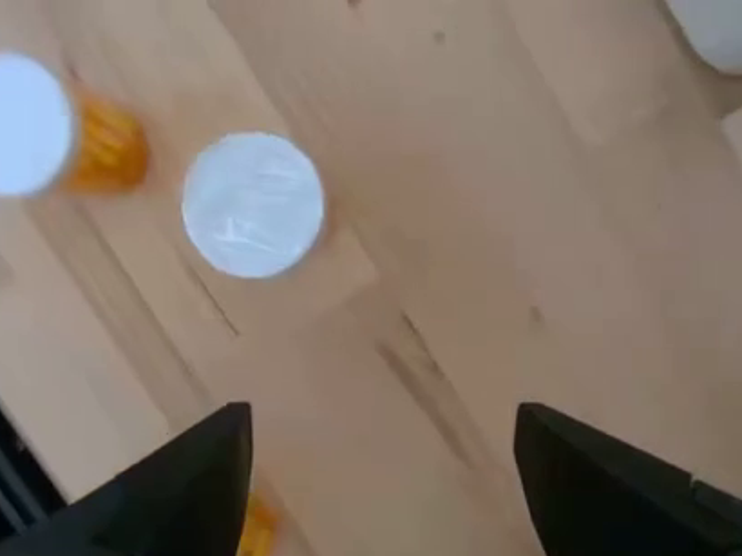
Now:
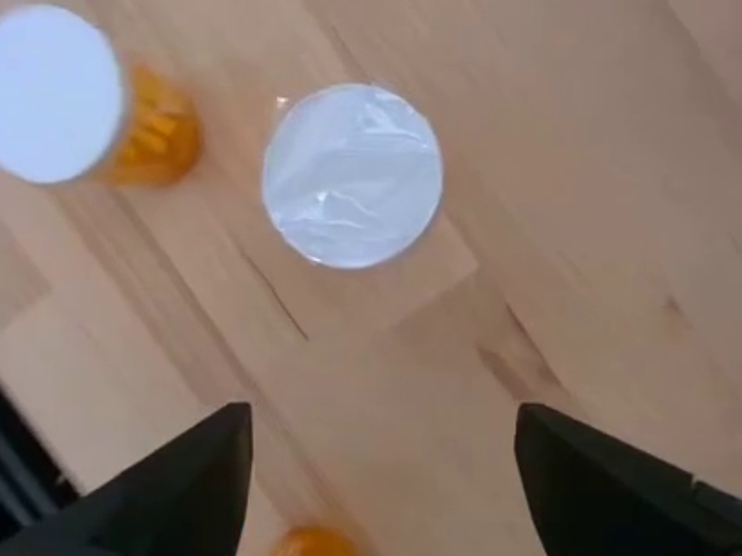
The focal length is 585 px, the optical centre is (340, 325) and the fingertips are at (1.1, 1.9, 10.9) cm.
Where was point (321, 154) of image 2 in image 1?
[224, 189]
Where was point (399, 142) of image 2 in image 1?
[283, 182]
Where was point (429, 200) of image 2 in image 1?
[311, 227]
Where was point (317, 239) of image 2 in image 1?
[224, 254]
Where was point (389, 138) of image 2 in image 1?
[276, 179]
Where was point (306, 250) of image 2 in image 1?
[215, 262]
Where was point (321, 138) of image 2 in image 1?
[224, 177]
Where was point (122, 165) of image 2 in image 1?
[79, 176]
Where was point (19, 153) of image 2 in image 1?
out of view
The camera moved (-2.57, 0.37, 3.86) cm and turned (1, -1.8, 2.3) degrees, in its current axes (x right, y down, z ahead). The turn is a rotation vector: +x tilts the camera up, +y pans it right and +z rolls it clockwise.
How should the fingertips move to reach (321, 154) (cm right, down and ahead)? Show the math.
Match in image 1: (224, 189)
Lens distortion: small
Corrected for the turn = (224, 189) rotated by (-1, 1.8, -2.3) degrees = (238, 205)
Shift in x = 238 - 321 = -83 px
Pixels from centre = 238 - 340 = -102 px
Depth = (focal length * move right - pixels from centre * move ahead) / shift = (585 * (-2.57) - (-102) * 3.86) / (-83) = (-1503.45 - (-393.72)) / (-83) = -1109.73 / (-83) = 13.4 cm
Right of the camera = (x - centre x) * depth / focal length = (321 - 340) * 13.4 / 585 = -0.4 cm
Down from the camera = (y - centre y) * depth / focal length = (154 - 325) * 13.4 / 585 = -3.9 cm
From the fingertips = (right, down, depth) - fingertips = (-0.4, -3.9, 13.4) - (1.1, 1.9, 10.9) = (-1.5, -5.8, 2.5) cm
Is that point where the fingertips would close? no
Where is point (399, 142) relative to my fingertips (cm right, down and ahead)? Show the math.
Match in image 1: (283, 182)
Lens distortion: small
Corrected for the turn = (283, 182) rotated by (-1, 1.8, -2.3) degrees = (296, 195)
Shift in x = 296 - 399 = -103 px
Pixels from centre = 296 - 340 = -44 px
Depth = (focal length * move right - pixels from centre * move ahead) / shift = (585 * (-2.57) - (-44) * 3.86) / (-103) = (-1503.45 - (-169.84)) / (-103) = -1333.61 / (-103) = 12.9 cm
Right of the camera = (x - centre x) * depth / focal length = (399 - 340) * 12.9 / 585 = 1.3 cm
Down from the camera = (y - centre y) * depth / focal length = (142 - 325) * 12.9 / 585 = -4.0 cm
From the fingertips = (right, down, depth) - fingertips = (1.3, -4.0, 12.9) - (1.1, 1.9, 10.9) = (0.2, -5.9, 2.0) cm
Is that point where the fingertips would close? no
